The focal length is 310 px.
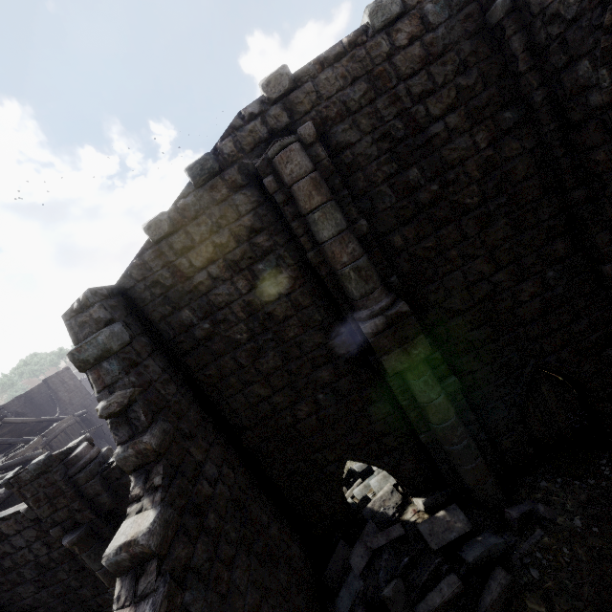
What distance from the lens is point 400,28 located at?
5668 mm

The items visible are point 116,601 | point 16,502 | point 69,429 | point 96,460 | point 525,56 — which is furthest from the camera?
point 69,429

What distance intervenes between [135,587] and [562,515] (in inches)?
319

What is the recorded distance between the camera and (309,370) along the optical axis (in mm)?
7184

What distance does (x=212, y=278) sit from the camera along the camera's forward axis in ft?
22.0

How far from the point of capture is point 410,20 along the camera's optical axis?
5641 mm

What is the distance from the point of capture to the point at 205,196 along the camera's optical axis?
6.34 m

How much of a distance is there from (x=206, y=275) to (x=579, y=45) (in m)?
7.52

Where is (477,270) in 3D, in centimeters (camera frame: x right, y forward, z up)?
(370, 660, 77)

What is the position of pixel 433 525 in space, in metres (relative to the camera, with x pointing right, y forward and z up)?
(2.88, 6.90, -4.95)

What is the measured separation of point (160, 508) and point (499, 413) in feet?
24.3

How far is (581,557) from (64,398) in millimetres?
43296

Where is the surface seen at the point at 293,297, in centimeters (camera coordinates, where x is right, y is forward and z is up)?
(-29, 680, 18)

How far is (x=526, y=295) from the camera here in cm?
668

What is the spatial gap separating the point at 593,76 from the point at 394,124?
119 inches

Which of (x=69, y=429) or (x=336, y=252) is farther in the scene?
(x=69, y=429)

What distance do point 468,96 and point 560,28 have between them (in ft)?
4.71

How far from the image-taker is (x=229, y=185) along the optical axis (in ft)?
20.7

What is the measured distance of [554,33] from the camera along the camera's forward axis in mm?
4973

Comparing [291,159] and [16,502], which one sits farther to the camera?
[16,502]

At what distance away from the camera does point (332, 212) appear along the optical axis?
584cm

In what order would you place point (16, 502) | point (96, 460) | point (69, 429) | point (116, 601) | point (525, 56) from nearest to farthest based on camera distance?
1. point (116, 601)
2. point (525, 56)
3. point (96, 460)
4. point (16, 502)
5. point (69, 429)

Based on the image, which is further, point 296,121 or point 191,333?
point 191,333
